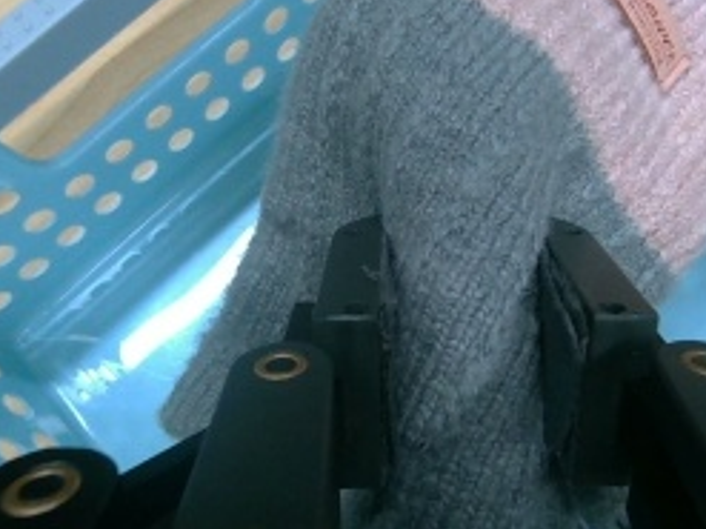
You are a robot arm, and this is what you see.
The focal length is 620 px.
The distance between the lens and the surface at (567, 1) is 10.3 centimetres.
Taking depth into account, the surface at (564, 201) and the pink cuff at pixel (664, 135) are 2.3 centimetres apart.
The distance from the camera to the surface at (141, 436) is 20.8 centimetres.
The 3D distance between the surface at (567, 1) and the surface at (141, 436) comes to 17.9 centimetres.
The actual distance between the surface at (455, 467) and the surface at (353, 47) is close to 7.0 centimetres.
distance from the surface at (673, 61) to the surface at (604, 10) is roughly 1.6 centimetres
The distance from the camera to the pink cuff at pixel (664, 135) is 10.7 centimetres.
